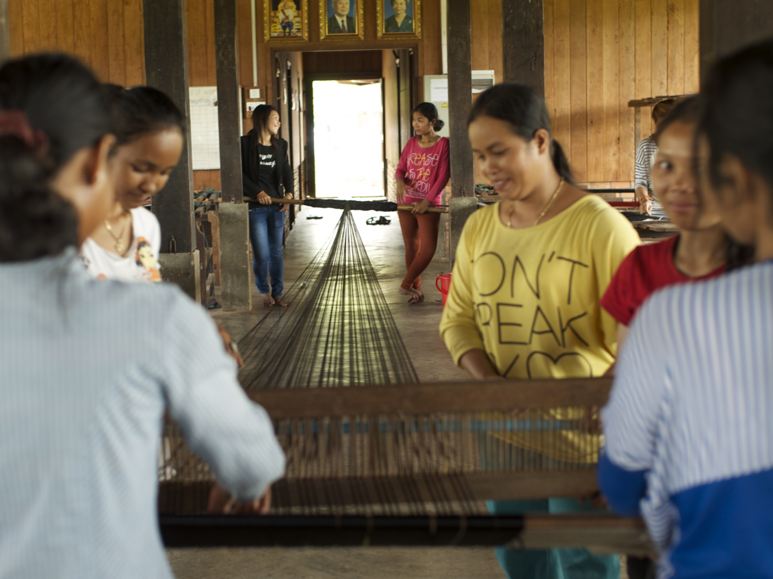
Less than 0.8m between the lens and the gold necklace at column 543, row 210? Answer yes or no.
No.
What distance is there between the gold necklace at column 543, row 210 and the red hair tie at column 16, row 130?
Just about 0.92m.
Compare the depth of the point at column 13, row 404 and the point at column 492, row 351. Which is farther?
The more distant is the point at column 492, row 351.
